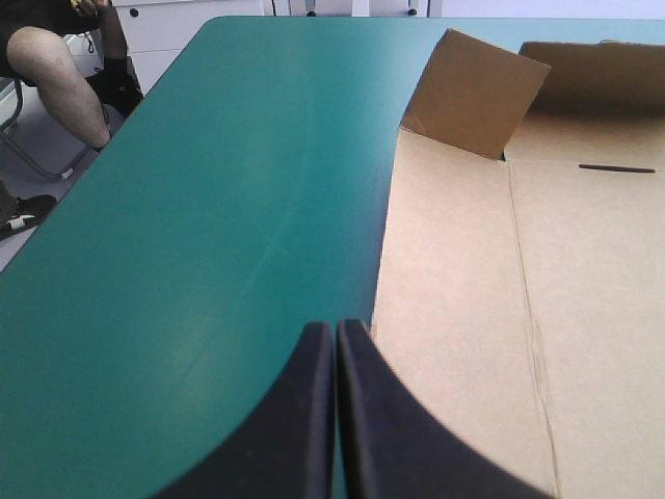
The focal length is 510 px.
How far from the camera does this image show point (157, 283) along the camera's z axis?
12.72 inches

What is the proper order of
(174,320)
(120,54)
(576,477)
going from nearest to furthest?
(576,477)
(174,320)
(120,54)

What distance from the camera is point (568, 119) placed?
1.479 ft

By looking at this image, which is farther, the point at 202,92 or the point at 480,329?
the point at 202,92

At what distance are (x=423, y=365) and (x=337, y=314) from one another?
58 mm

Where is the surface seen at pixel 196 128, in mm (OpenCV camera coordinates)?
(-115, -83, 450)

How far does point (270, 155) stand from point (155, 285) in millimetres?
149

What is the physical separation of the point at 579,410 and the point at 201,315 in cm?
20.9

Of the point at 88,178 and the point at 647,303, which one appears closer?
the point at 647,303

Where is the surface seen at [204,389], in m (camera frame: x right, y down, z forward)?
(-0.065, 0.087, 0.270)

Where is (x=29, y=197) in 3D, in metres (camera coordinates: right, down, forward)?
(-0.873, -0.078, 1.519)

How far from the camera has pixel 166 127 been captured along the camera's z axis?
1.478 feet

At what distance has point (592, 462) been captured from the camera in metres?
0.242

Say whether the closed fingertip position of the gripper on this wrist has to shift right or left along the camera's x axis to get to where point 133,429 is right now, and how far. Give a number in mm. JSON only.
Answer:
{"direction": "left", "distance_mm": 97}

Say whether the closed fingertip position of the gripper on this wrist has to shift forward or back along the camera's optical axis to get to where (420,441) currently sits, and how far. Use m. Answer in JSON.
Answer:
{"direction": "back", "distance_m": 0.050}

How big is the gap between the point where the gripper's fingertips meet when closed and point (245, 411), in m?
0.162

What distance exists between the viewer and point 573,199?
0.375m

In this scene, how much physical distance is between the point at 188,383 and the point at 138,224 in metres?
0.136

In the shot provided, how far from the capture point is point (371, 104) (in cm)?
47.5

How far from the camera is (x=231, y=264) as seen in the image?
33.4 cm

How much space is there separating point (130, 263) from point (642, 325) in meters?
0.312

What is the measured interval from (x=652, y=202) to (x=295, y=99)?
0.302 metres

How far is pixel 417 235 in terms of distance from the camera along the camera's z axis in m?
0.350

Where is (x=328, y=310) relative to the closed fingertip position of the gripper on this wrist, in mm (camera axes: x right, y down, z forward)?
(-1, 20, 186)

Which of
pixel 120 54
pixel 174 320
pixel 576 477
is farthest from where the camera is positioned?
pixel 120 54

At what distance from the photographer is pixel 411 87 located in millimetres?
496

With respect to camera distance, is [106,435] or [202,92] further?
[202,92]
